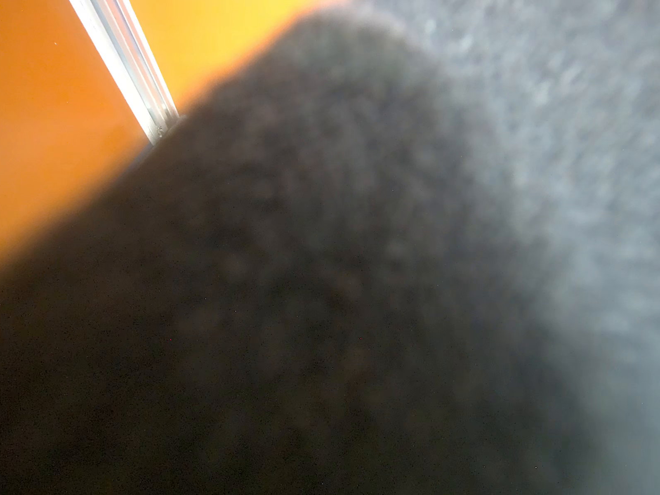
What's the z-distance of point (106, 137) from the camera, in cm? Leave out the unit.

36.0

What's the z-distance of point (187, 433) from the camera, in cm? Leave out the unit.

3.3

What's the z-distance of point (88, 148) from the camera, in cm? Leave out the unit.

33.7

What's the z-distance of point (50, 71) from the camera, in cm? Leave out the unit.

29.3

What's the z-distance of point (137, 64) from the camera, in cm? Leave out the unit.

37.5

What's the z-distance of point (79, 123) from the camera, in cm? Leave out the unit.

32.5

